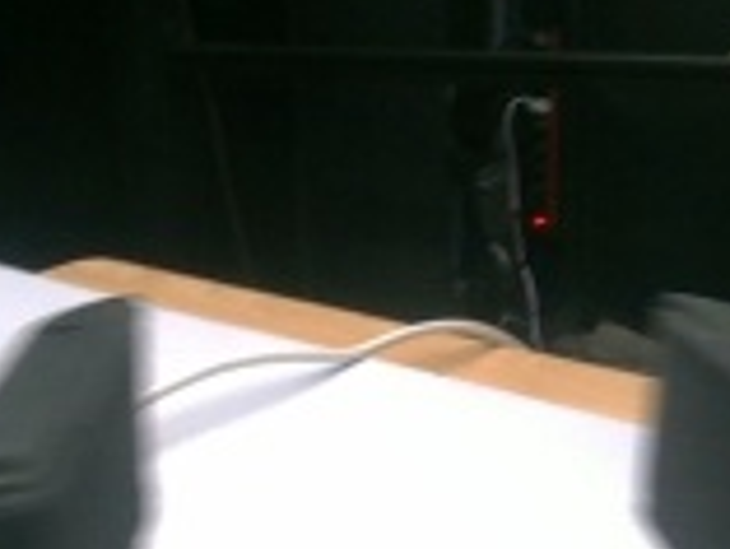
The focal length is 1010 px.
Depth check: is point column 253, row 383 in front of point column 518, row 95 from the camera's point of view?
yes
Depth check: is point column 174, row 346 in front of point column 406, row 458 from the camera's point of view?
no
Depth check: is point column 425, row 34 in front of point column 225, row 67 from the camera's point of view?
no
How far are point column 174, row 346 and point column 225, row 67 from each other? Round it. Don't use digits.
eighty-eight centimetres
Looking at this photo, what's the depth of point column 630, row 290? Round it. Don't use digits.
two hundred twenty-nine centimetres
